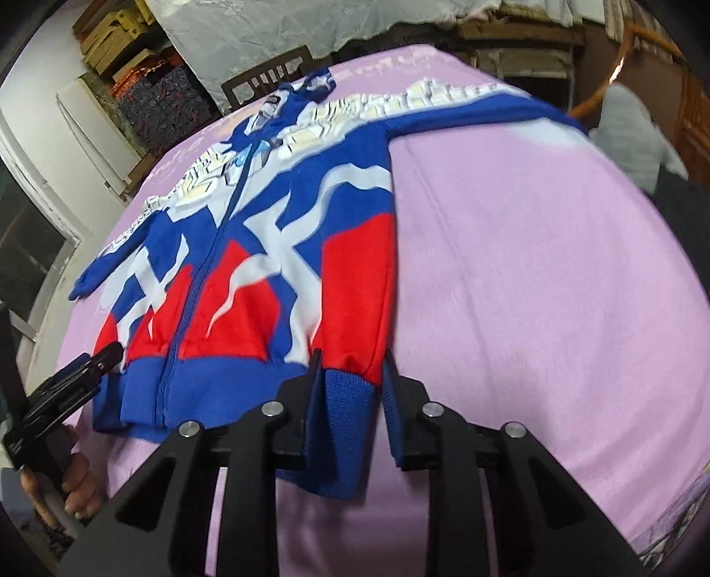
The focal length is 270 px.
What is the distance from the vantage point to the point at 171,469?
0.161 ft

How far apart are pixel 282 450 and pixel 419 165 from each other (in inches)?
8.86

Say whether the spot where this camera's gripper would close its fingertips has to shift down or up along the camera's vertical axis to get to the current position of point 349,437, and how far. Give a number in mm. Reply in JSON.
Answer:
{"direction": "down", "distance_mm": 23}

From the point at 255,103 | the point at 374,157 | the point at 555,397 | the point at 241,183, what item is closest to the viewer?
the point at 555,397

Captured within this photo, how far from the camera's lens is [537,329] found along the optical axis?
4.53 inches

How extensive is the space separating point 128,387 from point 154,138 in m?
1.75

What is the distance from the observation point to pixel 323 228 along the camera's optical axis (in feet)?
0.60

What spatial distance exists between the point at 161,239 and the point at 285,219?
0.643ft

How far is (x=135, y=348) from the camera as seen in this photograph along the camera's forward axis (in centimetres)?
17.0

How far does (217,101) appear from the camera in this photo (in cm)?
93.9

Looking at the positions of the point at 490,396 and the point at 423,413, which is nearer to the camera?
the point at 423,413

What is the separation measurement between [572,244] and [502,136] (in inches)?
5.60

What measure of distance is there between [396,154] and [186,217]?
0.27m

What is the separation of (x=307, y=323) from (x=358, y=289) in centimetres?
3.6

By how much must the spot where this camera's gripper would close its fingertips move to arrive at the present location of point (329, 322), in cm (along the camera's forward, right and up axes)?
(0.1, -1.2, 2.2)

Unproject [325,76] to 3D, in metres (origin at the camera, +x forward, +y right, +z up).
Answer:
(0.461, -0.055, 0.472)

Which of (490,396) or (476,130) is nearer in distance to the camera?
(490,396)

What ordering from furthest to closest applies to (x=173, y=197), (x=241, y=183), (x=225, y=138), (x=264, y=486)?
(x=225, y=138), (x=173, y=197), (x=241, y=183), (x=264, y=486)

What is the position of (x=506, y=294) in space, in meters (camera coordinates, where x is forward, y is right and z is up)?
(0.131, 0.084, -0.002)

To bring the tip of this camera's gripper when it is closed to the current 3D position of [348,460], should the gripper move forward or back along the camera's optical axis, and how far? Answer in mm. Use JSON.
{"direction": "back", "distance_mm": 33}

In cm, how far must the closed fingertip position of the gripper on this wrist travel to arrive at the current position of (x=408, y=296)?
5.0

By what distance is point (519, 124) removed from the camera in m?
0.21

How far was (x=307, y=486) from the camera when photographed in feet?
0.29

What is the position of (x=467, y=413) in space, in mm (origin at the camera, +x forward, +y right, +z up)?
(107, 53, -56)

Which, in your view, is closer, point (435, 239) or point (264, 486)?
point (264, 486)

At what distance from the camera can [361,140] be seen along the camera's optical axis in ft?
0.79

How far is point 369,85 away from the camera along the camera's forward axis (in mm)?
400
